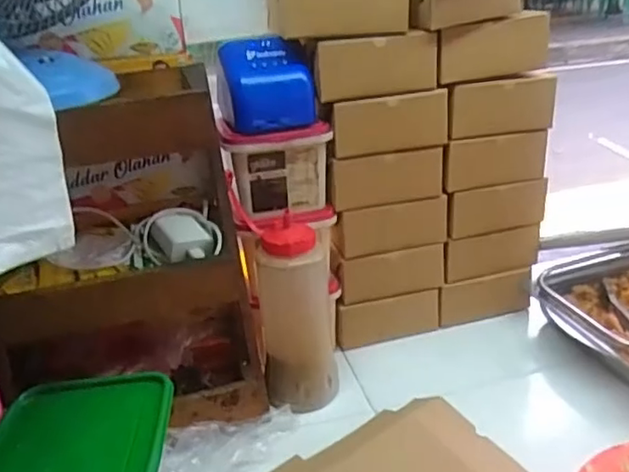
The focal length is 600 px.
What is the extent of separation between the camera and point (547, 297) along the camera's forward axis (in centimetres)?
82.6

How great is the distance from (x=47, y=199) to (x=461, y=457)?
1.513 feet

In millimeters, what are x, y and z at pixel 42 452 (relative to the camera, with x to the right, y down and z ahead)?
(-224, 178, 492)

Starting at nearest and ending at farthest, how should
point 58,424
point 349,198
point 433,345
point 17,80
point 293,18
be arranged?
point 17,80, point 58,424, point 293,18, point 349,198, point 433,345

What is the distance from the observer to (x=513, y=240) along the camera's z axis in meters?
0.831

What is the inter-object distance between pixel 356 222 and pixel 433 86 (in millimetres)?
190

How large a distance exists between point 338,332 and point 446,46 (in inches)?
15.43

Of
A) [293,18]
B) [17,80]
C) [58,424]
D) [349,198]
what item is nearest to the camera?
[17,80]

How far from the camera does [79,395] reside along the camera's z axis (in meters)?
0.555

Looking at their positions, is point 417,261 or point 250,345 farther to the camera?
point 417,261

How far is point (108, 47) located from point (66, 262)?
0.746 ft

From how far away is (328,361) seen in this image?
73.1cm

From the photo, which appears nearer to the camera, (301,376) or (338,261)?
(301,376)

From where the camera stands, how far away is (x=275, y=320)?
27.20 inches

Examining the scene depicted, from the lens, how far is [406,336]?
0.848m

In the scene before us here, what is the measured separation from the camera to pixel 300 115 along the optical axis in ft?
2.269

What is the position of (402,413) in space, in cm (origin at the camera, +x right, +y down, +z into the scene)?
(9.8, 19.7, 66.6)

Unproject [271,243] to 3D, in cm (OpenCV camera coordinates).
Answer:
(-4.8, 0.8, 65.8)

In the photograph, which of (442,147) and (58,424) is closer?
(58,424)

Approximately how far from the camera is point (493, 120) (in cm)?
75.1

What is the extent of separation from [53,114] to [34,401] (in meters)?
0.266

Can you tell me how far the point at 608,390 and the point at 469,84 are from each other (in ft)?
1.416

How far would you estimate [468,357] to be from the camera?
850 mm
